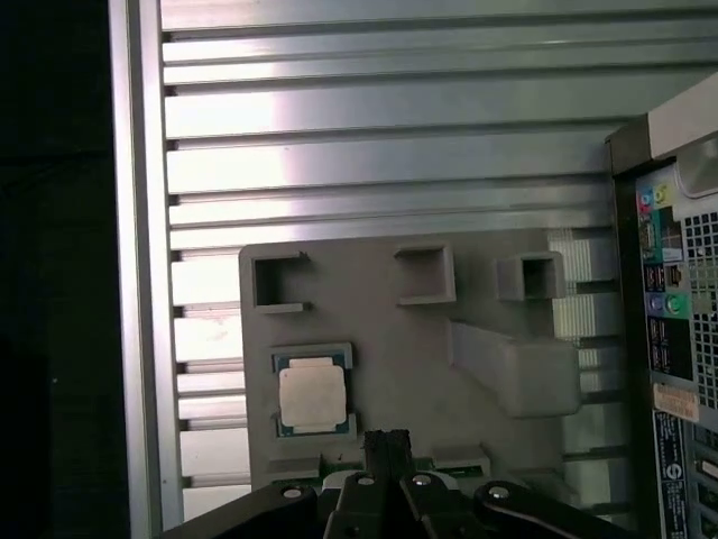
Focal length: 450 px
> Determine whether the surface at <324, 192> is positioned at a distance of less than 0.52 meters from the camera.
yes
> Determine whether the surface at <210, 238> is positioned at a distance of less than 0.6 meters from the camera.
yes
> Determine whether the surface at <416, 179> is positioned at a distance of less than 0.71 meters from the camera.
yes
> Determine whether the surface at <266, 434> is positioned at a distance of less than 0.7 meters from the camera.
yes
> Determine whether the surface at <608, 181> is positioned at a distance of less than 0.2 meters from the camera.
no
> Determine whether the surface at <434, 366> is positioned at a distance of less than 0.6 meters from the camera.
yes
